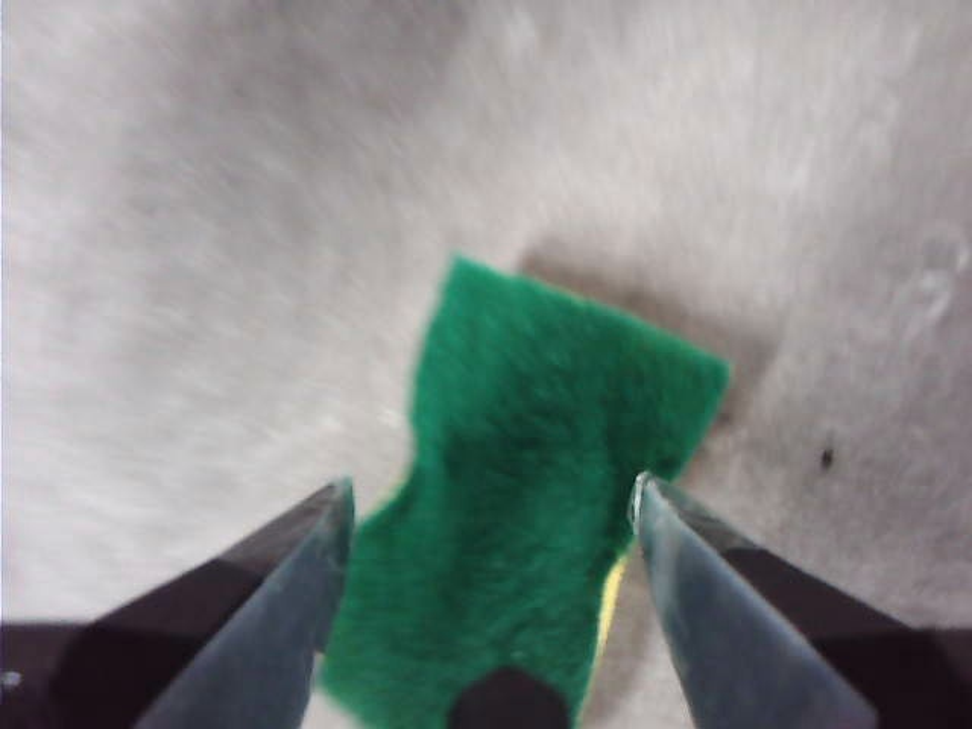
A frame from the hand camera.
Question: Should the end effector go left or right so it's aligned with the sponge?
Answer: Right.

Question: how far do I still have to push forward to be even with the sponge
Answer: Around 4.1 centimeters.

